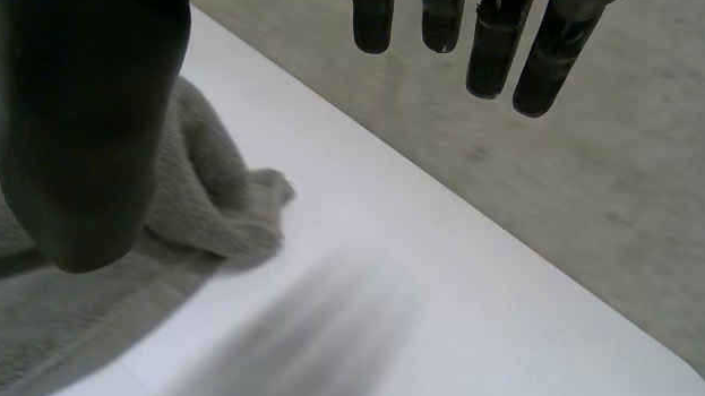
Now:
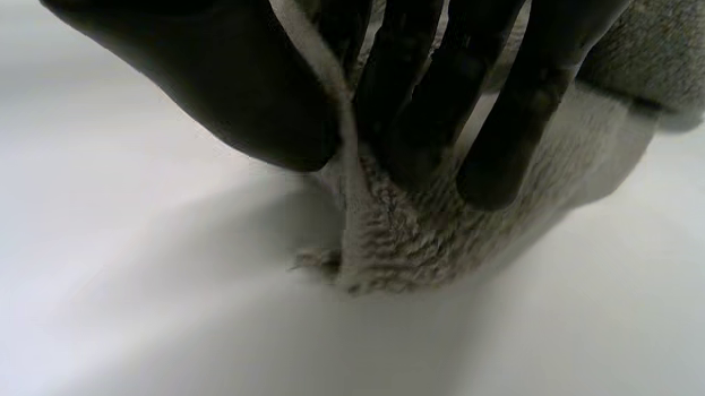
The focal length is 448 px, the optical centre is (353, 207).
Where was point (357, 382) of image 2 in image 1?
out of view
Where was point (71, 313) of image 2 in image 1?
out of view
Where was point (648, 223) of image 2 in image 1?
[182, 369]
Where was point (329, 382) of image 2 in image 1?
out of view
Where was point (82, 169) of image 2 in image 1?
out of view
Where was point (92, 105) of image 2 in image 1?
out of view
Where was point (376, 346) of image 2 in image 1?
out of view
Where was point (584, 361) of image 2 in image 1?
out of view
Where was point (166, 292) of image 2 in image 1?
out of view
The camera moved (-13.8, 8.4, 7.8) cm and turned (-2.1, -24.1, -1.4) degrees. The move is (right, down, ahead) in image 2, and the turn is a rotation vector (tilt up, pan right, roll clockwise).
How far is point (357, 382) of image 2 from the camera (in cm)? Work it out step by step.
Same point in image 1: out of view, so can't triangulate
Depth by eye ≈ 17.3 cm
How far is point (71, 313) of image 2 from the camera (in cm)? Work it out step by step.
Same point in image 1: out of view, so can't triangulate
Depth by eye ≈ 18.2 cm
